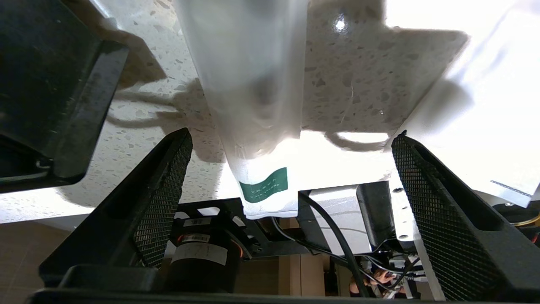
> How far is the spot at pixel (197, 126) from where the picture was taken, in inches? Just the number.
5.0
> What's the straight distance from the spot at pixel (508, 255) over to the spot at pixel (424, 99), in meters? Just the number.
0.062
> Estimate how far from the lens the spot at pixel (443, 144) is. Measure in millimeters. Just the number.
121
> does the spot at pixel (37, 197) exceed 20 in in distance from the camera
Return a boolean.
False
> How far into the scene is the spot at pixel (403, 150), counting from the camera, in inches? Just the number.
4.3
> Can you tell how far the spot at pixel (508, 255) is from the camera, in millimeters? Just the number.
66
